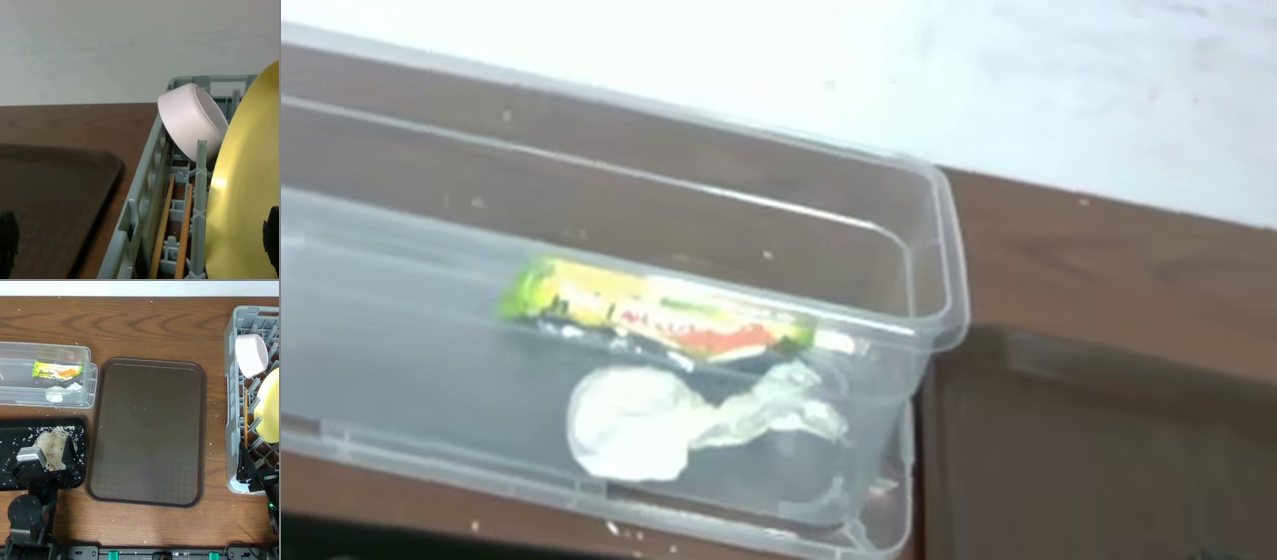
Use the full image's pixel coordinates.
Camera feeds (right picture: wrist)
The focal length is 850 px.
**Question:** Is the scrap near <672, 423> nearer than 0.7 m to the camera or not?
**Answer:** yes

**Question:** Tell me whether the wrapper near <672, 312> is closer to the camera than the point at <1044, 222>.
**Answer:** yes

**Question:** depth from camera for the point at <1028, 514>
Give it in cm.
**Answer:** around 33.3 cm

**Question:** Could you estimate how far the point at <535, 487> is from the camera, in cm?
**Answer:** around 29.6 cm

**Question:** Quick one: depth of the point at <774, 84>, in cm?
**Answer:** around 58.8 cm

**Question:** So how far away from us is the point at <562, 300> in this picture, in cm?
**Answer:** around 26.0 cm

